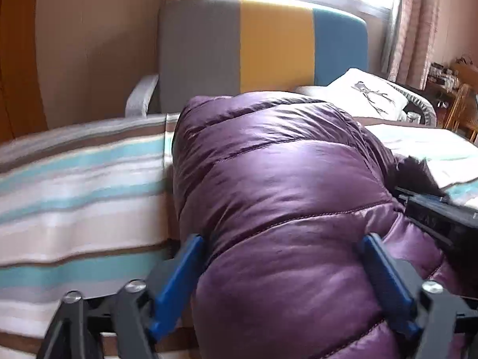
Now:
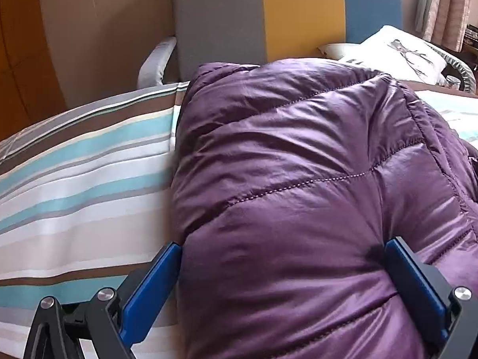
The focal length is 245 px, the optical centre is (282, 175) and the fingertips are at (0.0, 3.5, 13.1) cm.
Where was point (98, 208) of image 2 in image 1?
[101, 207]
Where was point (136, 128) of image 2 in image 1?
[132, 147]
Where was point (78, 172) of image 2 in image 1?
[80, 178]
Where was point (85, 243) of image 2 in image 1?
[88, 233]
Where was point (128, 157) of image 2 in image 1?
[126, 169]
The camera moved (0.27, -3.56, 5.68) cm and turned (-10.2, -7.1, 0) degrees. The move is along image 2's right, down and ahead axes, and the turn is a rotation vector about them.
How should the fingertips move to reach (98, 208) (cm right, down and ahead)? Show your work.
Same point in image 1: (101, 207)
Lens distortion: large, but it mostly cancels out here
With the camera's turn undone = (101, 207) rotated by (10.2, 7.1, 0) degrees = (145, 162)
Shift in x = 145 - 98 = 47 px
Pixels from centre = 145 - 282 = -137 px
Depth = (focal length * move right - pixels from centre * move ahead) / shift = (245 * 0.27 - (-137) * 5.68) / 47 = (66.15 - (-778.16)) / 47 = 844.31 / 47 = 18.0 cm
Right of the camera: about -17.3 cm
Down from the camera: about 3.1 cm
Offset = (right, down, depth) - fingertips = (-17.3, 3.1, 18.0) - (0.0, 3.5, 13.1) = (-17.3, -0.4, 4.9) cm
Between the fingers? no
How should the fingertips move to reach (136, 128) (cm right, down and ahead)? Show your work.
Same point in image 1: (132, 147)
Lens distortion: too large to triangulate
Depth by eye: about 26.3 cm
Right of the camera: about -18.4 cm
Down from the camera: about -5.9 cm
Offset = (right, down, depth) - fingertips = (-18.4, -5.9, 26.3) - (0.0, 3.5, 13.1) = (-18.4, -9.4, 13.2) cm
Between the fingers? no
